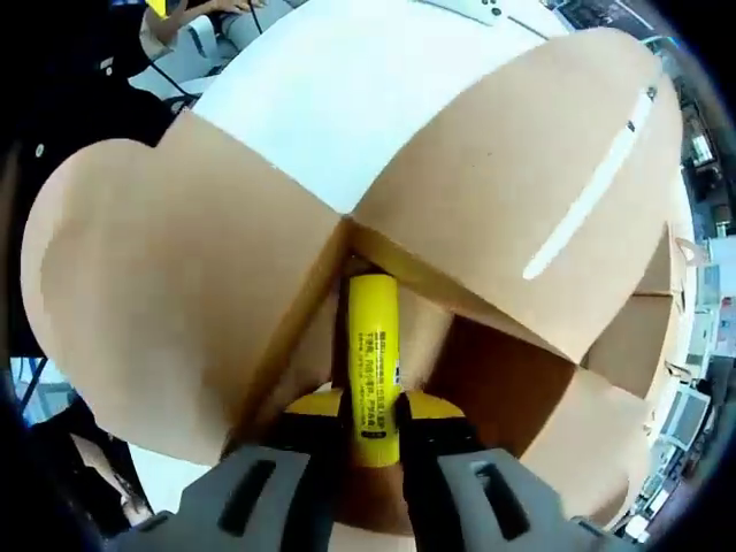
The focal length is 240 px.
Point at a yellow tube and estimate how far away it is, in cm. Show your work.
Position in the image: (374, 292)
Edge pixels: (348, 372), (398, 370)
Size in the image = sqrt((398 - 348)^2 + (372 - 370)^2) = 50 px
Real size ≈ 2.2 cm
Depth = focal length * real size / size in the image = 240 * 2.2 / 50 = 10.6 cm
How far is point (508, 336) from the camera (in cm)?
10.3
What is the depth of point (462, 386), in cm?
11.9
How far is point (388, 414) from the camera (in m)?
0.10
